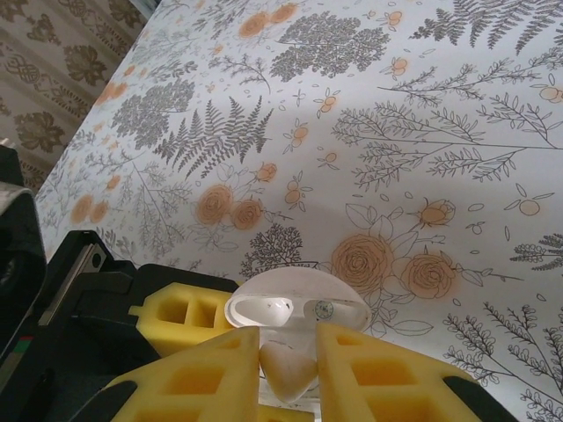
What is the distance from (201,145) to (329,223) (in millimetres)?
179

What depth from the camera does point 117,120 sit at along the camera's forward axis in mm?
477

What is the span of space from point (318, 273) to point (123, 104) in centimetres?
47.7

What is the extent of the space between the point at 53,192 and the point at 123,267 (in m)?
0.412

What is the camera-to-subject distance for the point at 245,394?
65 millimetres

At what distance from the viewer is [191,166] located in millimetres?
348

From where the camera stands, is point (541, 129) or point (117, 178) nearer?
point (541, 129)

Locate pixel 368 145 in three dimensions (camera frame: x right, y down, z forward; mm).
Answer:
(62, -48, 255)

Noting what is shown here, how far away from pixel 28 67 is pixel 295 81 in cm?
47.4

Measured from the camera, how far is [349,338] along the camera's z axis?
0.081 meters

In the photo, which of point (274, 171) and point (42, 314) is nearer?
point (42, 314)

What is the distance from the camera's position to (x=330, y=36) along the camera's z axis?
32.9 cm

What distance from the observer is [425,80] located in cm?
25.4

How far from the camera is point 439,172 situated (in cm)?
21.9

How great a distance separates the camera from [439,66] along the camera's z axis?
25.4 centimetres

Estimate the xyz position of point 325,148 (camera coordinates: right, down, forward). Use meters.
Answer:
(0.033, -0.050, 0.273)

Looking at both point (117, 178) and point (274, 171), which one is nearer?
point (274, 171)

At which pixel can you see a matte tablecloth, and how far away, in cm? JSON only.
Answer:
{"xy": [422, 132], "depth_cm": 23.7}
